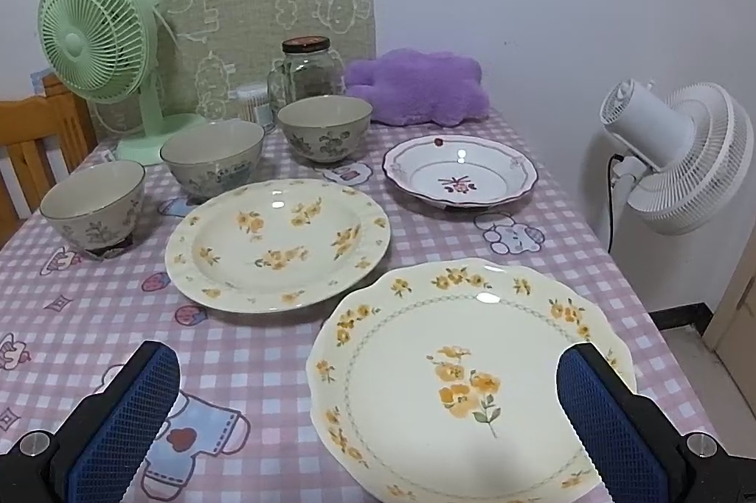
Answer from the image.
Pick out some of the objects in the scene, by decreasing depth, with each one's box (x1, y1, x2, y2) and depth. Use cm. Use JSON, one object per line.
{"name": "purple plush cushion", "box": [345, 49, 489, 127], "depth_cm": 67.2}
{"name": "glass jar", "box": [268, 35, 344, 116], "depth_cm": 64.0}
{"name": "white electric fan", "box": [600, 79, 754, 242], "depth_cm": 59.6}
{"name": "white plate with red rim", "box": [384, 134, 538, 208], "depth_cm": 54.9}
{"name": "ceramic bowl", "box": [160, 119, 265, 198], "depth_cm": 54.4}
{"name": "ceramic bowl", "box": [277, 95, 372, 163], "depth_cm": 52.2}
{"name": "ceramic bowl", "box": [40, 160, 145, 256], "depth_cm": 45.7}
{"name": "yellow floral plate", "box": [165, 180, 391, 314], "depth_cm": 43.5}

